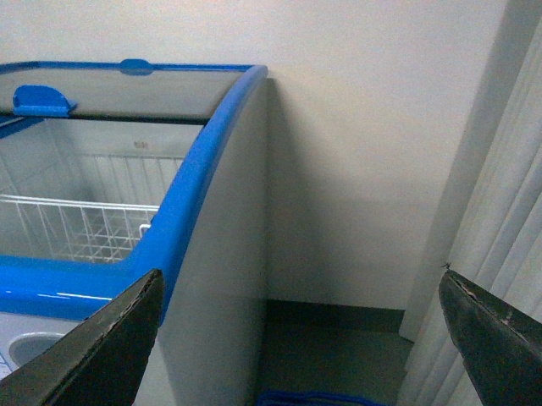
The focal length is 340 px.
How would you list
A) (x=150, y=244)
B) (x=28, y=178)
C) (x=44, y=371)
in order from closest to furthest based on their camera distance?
(x=44, y=371) → (x=150, y=244) → (x=28, y=178)

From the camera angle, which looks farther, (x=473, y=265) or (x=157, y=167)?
(x=157, y=167)

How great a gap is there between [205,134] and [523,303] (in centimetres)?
48.3

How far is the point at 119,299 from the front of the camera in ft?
0.274

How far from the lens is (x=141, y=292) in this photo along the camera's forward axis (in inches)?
3.41

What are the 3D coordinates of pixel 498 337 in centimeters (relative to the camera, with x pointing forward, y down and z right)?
(7.6, 3.0, 5.2)

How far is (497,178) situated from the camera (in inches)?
20.88

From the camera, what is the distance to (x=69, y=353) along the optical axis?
0.066m

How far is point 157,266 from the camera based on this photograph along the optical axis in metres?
0.236

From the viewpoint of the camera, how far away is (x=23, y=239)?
63.6cm

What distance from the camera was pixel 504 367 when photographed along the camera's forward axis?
0.075 metres

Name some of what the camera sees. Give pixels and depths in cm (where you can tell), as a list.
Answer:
- white curtain (500, 220): 51.9 cm
- grey floor (329, 355)

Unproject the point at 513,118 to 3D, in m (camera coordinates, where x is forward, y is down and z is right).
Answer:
(0.506, -0.134, 0.367)

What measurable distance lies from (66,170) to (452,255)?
88.7 cm

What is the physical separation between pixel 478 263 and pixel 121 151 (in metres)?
0.780

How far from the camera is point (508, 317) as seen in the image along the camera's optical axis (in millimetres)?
76

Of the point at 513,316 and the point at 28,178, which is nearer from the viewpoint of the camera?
the point at 513,316

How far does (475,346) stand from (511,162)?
518 millimetres
